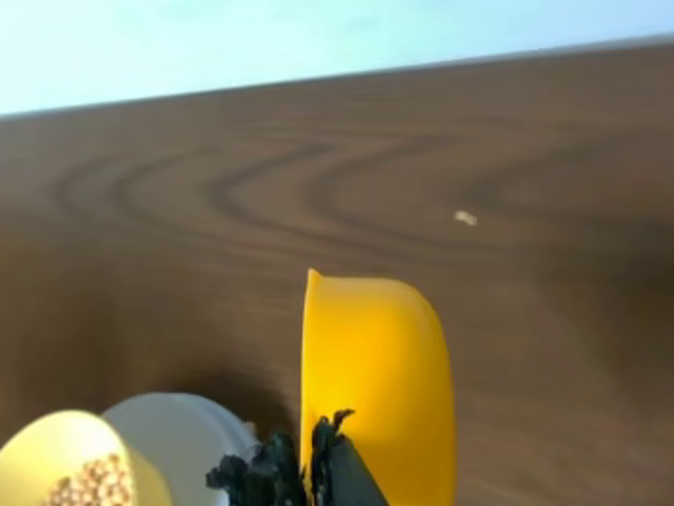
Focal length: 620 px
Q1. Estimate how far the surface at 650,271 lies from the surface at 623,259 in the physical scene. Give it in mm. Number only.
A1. 13

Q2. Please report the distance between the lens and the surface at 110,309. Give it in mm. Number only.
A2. 457

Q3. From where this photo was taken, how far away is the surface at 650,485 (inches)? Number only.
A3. 10.2

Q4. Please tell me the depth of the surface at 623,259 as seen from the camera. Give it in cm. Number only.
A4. 31.2

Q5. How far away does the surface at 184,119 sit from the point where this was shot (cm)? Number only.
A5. 53.8

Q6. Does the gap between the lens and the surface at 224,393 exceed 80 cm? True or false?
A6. false

